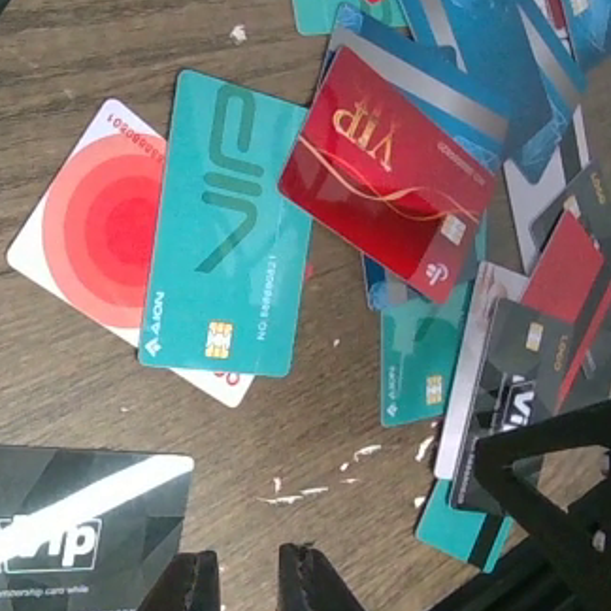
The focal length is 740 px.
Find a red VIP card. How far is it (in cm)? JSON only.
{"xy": [374, 168], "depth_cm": 25.1}
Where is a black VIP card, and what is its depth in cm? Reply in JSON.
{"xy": [4, 544], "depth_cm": 19.8}
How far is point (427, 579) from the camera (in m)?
0.292
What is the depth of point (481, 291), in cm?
28.8
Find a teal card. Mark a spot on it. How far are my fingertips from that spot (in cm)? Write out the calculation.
Where the fingertips would meet: at (249, 594), depth ~ 9.5 cm
Teal card: at (231, 242), depth ~ 22.5 cm
Ahead = object depth - fingertip depth = 22.5 - 9.5 = 13.0 cm
Right of the fingertips ~ -0.5 cm
Down from the fingertips ~ -6.0 cm
Straight-line distance = sqrt(ahead**2 + right**2 + down**2) = sqrt(13.0**2 + (-0.5)**2 + (-6.0)**2) = 14.3 cm
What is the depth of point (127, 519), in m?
0.217
